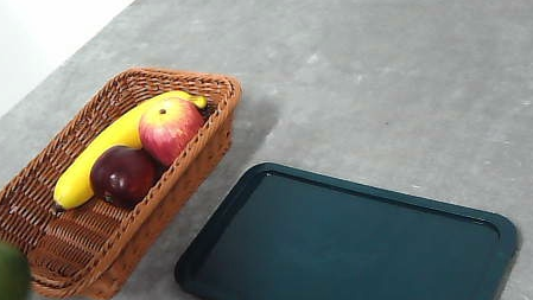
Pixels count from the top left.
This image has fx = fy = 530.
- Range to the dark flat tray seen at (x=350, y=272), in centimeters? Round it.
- approx. 45 centimeters
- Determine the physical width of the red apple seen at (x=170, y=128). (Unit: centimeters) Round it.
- approx. 7 centimeters
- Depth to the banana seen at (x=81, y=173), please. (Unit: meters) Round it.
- approx. 0.56 meters
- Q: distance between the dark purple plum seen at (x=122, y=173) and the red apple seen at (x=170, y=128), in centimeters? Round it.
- approx. 7 centimeters
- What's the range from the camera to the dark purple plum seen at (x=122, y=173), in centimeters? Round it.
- approx. 53 centimeters
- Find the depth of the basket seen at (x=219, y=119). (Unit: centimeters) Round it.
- approx. 54 centimeters
